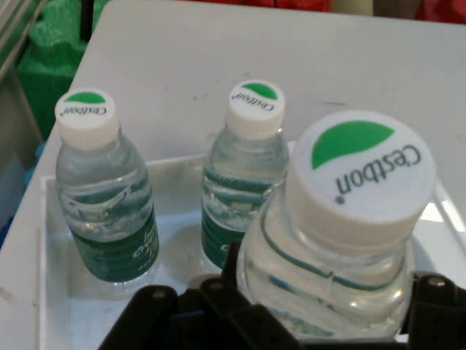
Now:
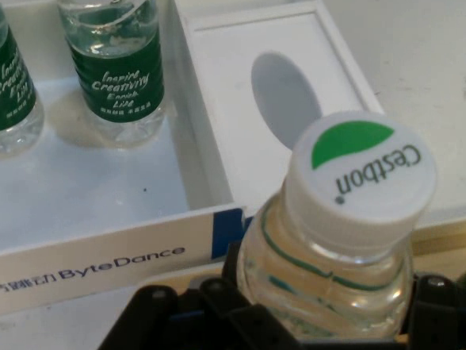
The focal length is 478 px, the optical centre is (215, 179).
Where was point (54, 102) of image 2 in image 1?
[164, 240]
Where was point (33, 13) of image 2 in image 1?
[160, 169]
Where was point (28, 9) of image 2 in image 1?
[156, 167]
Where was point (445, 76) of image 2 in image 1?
out of view
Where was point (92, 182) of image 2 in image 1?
hidden
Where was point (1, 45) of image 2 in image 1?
[147, 218]
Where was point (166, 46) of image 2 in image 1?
hidden
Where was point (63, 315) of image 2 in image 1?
out of view
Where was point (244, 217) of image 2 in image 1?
out of view
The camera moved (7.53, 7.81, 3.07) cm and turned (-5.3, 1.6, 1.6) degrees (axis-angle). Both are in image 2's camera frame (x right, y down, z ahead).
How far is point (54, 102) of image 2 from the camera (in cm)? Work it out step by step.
In image 1: (164, 240)
Lens distortion: small
Without the rotation = (164, 240) rotated by (5.3, -1.6, -1.6) degrees = (152, 197)
Parallax in x = 152 - 54 = 98 px
Pixels from centre = 152 - 215 = -63 px
Depth = (focal length * move right - pixels from centre * move ahead) / parallax = (478 * 7.53 - (-63) * 3.07) / 98 = (3599.34 - (-193.41)) / 98 = 3792.75 / 98 = 38.7 cm
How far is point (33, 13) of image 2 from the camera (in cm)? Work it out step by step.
In image 1: (160, 169)
Lens distortion: small
Without the rotation = (160, 169) rotated by (5.3, -1.6, -1.6) degrees = (145, 126)
Parallax in y = 126 - 13 = 113 px
Pixels from centre = 126 - 179 = -53 px
Depth = (focal length * move down - pixels from centre * move ahead) / parallax = (478 * 7.81 - (-53) * 3.07) / 113 = (3733.18 - (-162.71)) / 113 = 3895.89 / 113 = 34.5 cm
